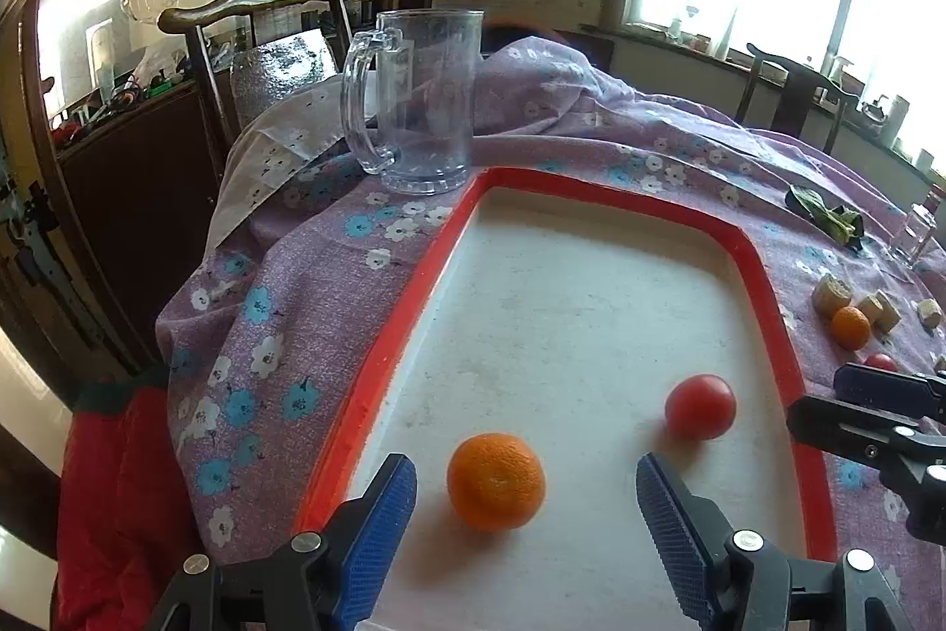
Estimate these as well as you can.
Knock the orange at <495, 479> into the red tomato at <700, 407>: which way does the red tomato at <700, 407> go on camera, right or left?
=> right
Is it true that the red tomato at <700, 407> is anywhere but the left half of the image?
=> yes
